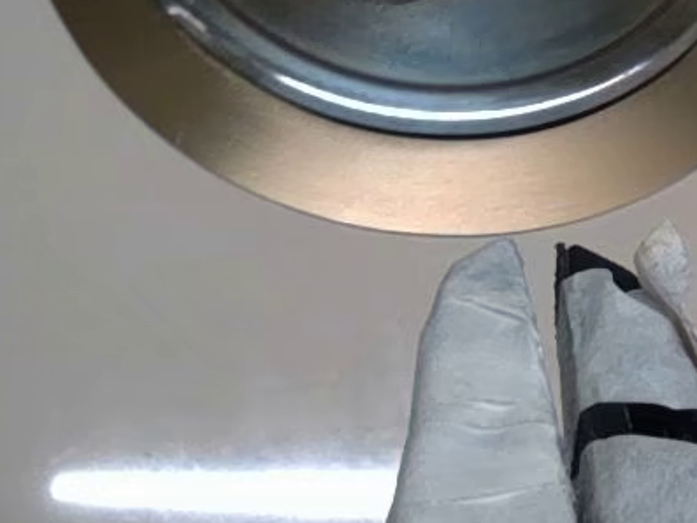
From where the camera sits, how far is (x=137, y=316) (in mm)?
364

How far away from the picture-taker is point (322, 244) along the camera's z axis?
1.216 ft

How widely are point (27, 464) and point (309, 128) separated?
13.9 cm

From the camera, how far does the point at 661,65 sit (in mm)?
384

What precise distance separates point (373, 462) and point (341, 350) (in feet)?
0.122

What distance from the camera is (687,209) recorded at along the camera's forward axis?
1.218 feet

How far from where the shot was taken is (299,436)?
0.350 m

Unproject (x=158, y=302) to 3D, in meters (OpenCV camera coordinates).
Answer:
(-0.059, 0.013, 0.365)

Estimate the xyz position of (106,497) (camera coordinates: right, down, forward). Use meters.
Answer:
(-0.072, 0.071, 0.345)

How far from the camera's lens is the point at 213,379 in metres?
0.357

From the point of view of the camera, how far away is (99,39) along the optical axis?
39.5 cm

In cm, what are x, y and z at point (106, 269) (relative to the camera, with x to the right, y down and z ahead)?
(-7.6, 0.3, 36.9)

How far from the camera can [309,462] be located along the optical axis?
0.348 meters

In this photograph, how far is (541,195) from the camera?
373 millimetres

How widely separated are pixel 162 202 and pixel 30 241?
0.141 ft

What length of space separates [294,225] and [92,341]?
7.3 centimetres
